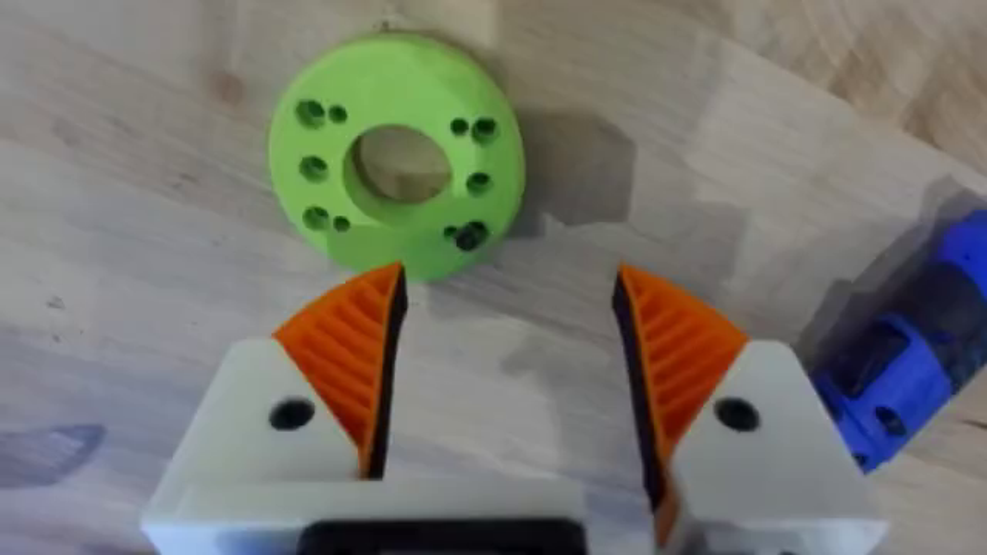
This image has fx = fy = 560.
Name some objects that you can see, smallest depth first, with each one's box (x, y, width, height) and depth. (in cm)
1. green plastic ring: [268, 34, 256, 247], 17.9 cm
2. blue plastic tool: [814, 211, 173, 261], 22.4 cm

